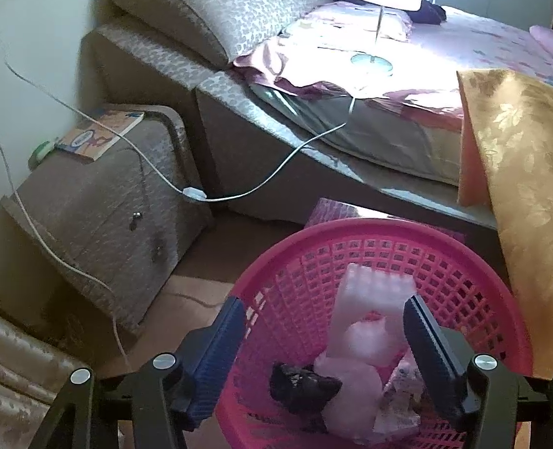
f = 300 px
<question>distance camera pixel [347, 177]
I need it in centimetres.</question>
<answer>About 65.3 centimetres from the camera.</answer>
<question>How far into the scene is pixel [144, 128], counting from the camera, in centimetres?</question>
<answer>Maybe 65.9 centimetres.</answer>
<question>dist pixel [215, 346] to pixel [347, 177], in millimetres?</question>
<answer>Approximately 608 millimetres.</answer>
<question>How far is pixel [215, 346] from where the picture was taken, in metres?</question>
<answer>It's about 0.089 metres away.</answer>
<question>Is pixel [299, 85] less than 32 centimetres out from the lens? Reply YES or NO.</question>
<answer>NO</answer>
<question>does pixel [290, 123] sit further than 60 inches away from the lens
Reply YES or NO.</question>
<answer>NO</answer>
